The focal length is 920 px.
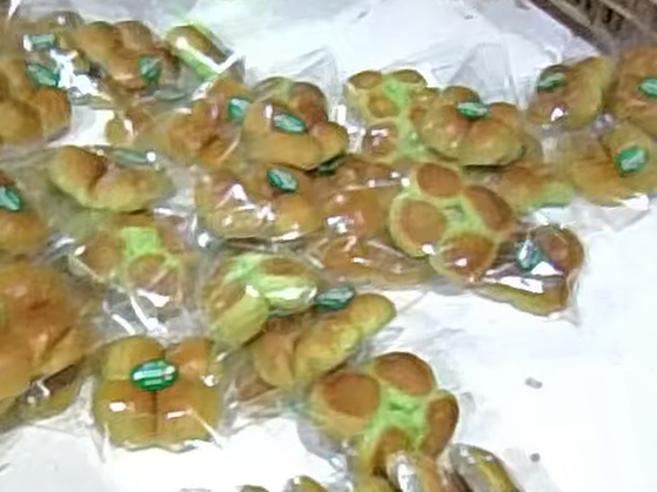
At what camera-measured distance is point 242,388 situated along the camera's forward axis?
785 millimetres

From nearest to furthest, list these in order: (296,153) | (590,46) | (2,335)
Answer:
1. (2,335)
2. (296,153)
3. (590,46)

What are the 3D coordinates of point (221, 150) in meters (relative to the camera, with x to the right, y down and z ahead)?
(-0.118, -0.106, 1.019)

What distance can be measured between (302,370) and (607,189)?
489 mm

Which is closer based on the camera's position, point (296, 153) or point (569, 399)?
point (569, 399)

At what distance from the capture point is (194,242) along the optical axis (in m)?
0.89

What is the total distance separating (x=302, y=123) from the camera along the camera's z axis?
39.14 inches

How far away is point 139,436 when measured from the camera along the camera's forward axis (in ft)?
2.48

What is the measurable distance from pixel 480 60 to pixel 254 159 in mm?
333

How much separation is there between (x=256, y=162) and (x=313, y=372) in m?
0.31

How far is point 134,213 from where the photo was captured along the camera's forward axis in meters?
0.90

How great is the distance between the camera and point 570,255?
37.45 inches

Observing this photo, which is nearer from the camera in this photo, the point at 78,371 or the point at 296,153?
the point at 78,371

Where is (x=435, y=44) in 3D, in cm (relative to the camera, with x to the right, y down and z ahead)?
(15.2, -28.7, 129.6)

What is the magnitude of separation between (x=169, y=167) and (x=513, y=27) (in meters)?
0.61

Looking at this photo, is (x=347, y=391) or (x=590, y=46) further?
(x=590, y=46)

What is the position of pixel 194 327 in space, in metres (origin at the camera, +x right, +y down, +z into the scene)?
(-0.123, 0.074, 0.850)

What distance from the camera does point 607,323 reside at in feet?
3.04

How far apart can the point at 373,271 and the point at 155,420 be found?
0.27m

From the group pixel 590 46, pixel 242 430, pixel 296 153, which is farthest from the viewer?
pixel 590 46

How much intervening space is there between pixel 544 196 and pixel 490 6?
45.3 centimetres

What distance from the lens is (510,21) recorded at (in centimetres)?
134.9

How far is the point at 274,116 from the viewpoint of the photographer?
1.00 meters
